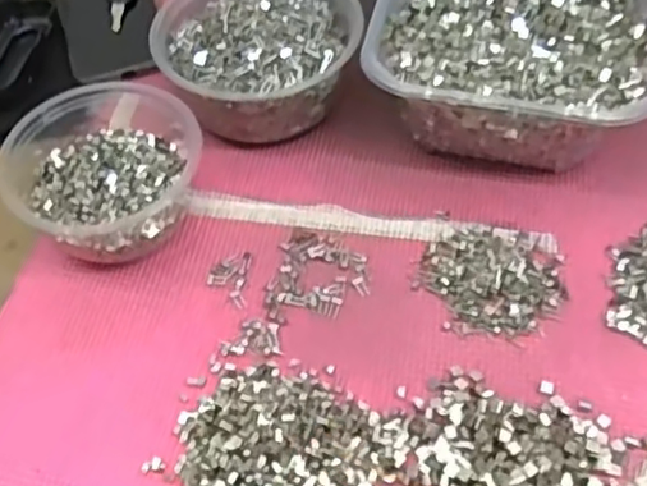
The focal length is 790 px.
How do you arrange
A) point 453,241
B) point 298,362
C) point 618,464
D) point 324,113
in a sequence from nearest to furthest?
point 618,464, point 298,362, point 453,241, point 324,113

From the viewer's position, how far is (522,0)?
0.545 meters

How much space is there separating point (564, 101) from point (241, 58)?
19.6 centimetres

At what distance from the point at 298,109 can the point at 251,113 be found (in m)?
0.031

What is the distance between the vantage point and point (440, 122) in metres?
0.483

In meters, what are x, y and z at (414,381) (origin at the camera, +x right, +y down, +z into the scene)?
(0.049, 0.074, 0.425)

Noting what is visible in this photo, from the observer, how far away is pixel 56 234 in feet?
1.489

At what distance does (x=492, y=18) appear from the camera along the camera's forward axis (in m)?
0.536

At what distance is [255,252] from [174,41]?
0.157 m

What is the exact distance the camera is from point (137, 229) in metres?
0.455

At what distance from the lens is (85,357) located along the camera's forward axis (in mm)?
443

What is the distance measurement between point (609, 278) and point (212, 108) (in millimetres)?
262

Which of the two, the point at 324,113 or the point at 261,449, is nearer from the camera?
the point at 261,449

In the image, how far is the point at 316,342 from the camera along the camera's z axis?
1.455 feet

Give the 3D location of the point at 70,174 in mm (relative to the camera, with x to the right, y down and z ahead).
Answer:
(-154, -42, 479)

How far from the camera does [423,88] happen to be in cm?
46.0

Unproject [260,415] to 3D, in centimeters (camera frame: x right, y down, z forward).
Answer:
(-3.2, 8.7, 40.3)

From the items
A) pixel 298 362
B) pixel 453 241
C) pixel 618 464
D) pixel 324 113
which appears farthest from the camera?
pixel 324 113

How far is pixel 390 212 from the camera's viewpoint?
500 millimetres

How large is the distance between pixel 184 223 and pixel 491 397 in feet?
0.696

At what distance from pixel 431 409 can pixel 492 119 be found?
17.2cm

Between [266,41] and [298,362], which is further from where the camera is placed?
[266,41]

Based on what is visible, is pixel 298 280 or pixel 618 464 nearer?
pixel 618 464
